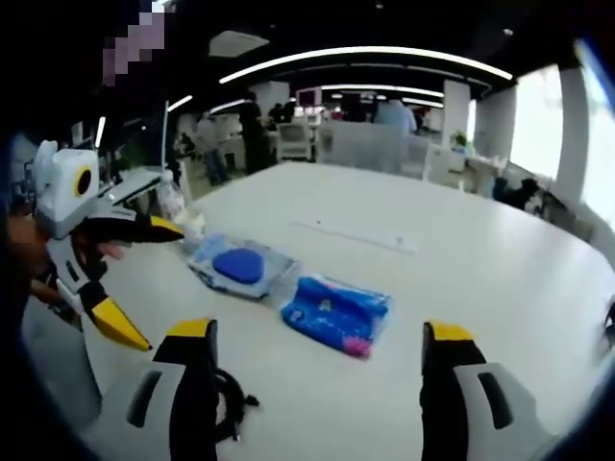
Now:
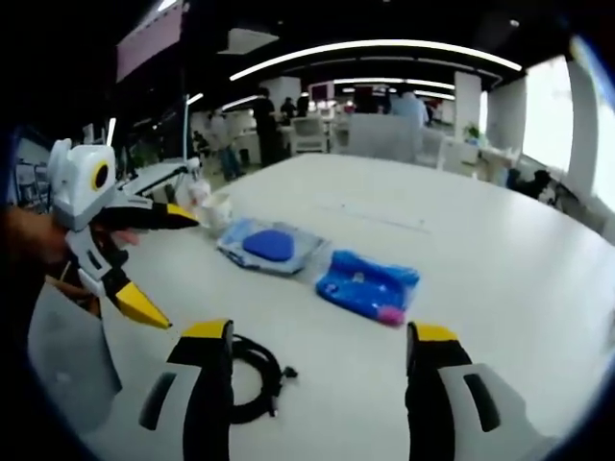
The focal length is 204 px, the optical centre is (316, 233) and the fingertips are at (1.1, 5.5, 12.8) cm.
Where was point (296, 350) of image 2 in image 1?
[260, 378]
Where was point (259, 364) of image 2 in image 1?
[225, 390]
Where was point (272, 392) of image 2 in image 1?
[235, 418]
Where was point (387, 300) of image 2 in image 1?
[354, 330]
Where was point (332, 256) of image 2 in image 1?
[298, 282]
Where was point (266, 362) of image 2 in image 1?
[230, 389]
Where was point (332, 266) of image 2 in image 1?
[298, 292]
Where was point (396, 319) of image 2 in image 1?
[362, 351]
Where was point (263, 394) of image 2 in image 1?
[227, 419]
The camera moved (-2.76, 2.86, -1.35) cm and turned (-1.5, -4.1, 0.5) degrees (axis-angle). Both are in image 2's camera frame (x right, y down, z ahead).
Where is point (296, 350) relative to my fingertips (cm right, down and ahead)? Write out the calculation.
In image 1: (260, 378)
Lens distortion: too large to triangulate
Depth by eye ≈ 21.2 cm
Right of the camera ≈ -2.3 cm
Down from the camera ≈ 13.7 cm
Offset = (right, down, depth) - fingertips = (-2.3, 13.7, 21.2) - (1.1, 5.5, 12.8) = (-3.4, 8.2, 8.4) cm
Between the fingers? no
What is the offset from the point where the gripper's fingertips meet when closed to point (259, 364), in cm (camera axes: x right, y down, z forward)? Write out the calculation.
In image 1: (225, 390)
Lens distortion: too large to triangulate
Depth by eye ≈ 18.9 cm
Right of the camera ≈ -6.3 cm
Down from the camera ≈ 14.7 cm
Offset = (right, down, depth) - fingertips = (-6.3, 14.7, 18.9) - (1.1, 5.5, 12.8) = (-7.4, 9.2, 6.1) cm
Between the fingers? no
